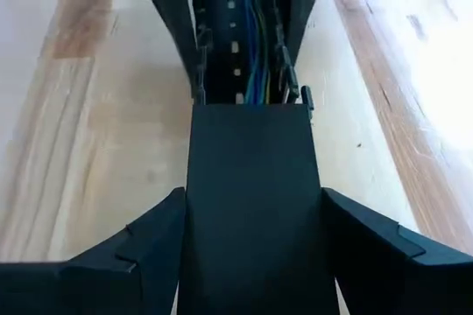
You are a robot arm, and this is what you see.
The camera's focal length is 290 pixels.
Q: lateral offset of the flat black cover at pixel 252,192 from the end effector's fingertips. Left 0.5 cm
